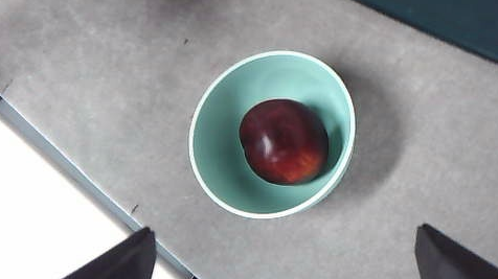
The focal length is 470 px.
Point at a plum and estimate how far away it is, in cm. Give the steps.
Location: (283, 135)
Edges: (270, 99), (298, 183)
Apparent size = √((298 − 270)² + (183 − 99)²) = 89 px
Real size ≈ 6.1 cm
Distance = focal length × real size / apparent size = 470 × 6.1 / 89 = 32.2 cm
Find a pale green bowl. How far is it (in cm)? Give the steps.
Location: (275, 74)
Edges: (189, 134), (354, 134)
Apparent size = 354 − 189 = 165 px
Real size ≈ 12.1 cm
Distance = focal length × real size / apparent size = 470 × 12.1 / 165 = 34.5 cm
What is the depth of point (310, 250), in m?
0.342
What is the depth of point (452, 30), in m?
0.351
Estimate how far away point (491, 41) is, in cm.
34.1
